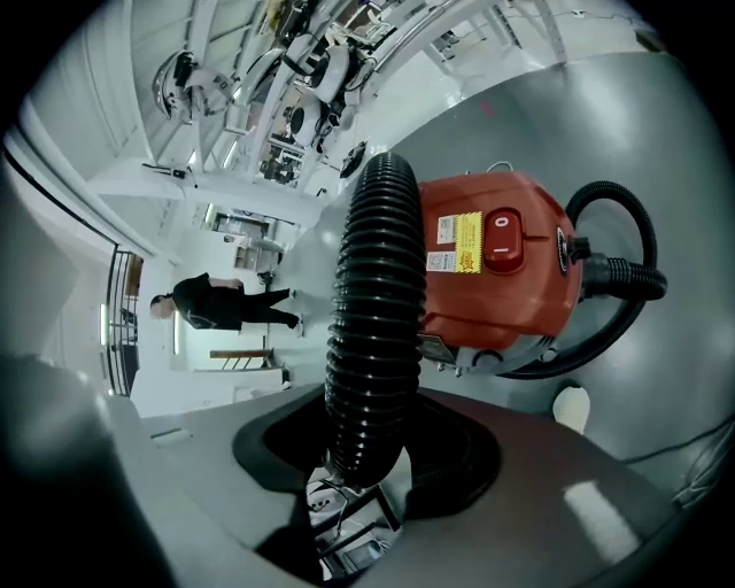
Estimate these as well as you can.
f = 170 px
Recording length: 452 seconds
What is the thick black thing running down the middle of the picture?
A ribbed flexible hose
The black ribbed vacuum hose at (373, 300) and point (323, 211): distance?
181.6cm
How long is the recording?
The recording is 452 seconds long.
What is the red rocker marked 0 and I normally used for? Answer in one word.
Switching
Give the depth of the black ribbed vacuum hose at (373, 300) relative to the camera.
7.5cm
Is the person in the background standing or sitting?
The person is on their feet.
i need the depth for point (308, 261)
183.8cm
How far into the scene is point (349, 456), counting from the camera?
7.2cm
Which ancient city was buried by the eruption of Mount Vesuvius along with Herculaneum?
Pompeii
